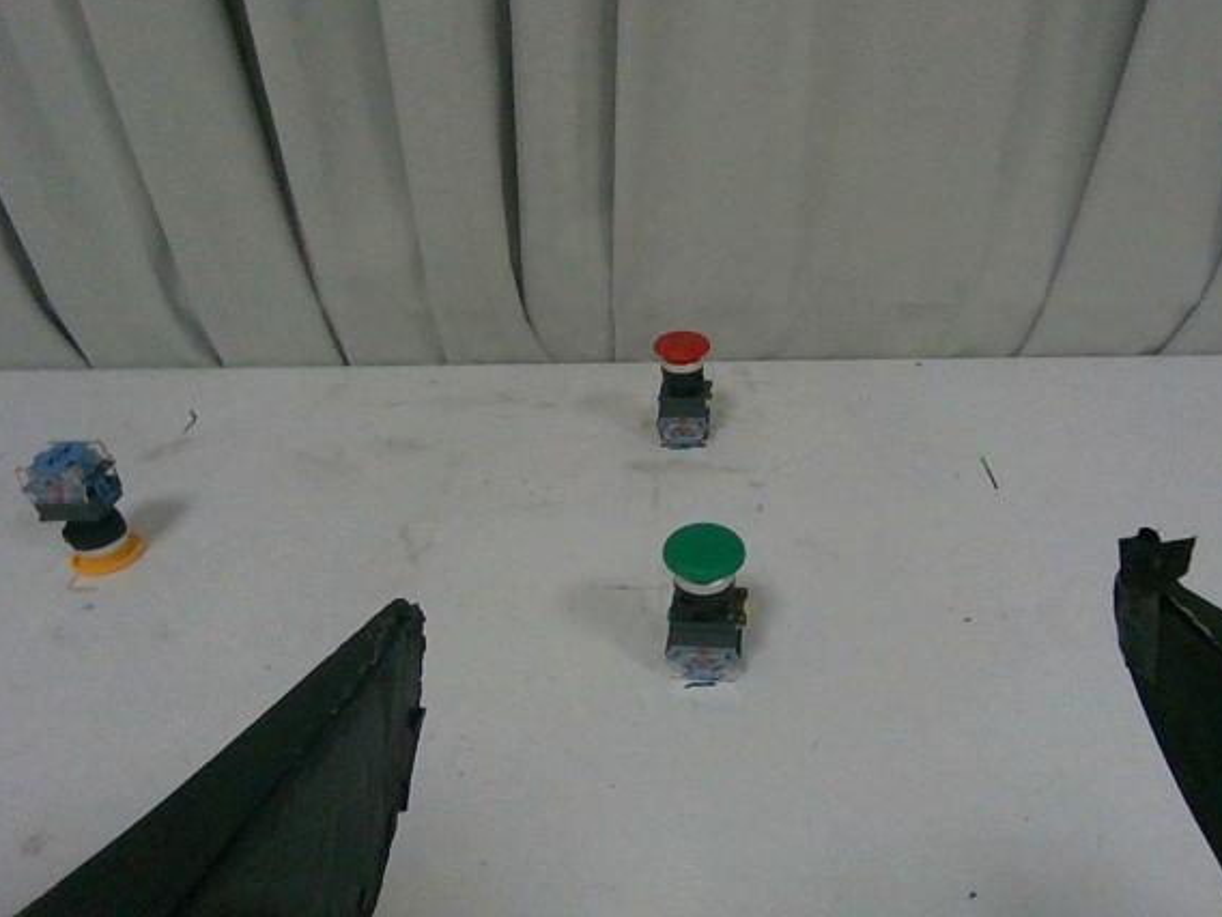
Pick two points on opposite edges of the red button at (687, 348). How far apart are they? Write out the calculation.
Physical span ≈ 3.6 cm
Opposite edges: (655, 348), (708, 348)
Apparent span = 708 − 655 = 53 px
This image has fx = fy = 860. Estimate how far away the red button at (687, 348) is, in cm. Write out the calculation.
Distance from the camera = focal length × physical span ÷ apparent span = 860 × 3.6 ÷ 53 = 58.4 cm
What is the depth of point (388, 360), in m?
0.721
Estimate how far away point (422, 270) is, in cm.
66.6
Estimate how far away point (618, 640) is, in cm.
45.3
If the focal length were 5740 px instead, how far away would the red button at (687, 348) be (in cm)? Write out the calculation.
Distance from the camera = focal length × physical span ÷ apparent span = 5740 × 3.6 ÷ 53 = 389.9 cm
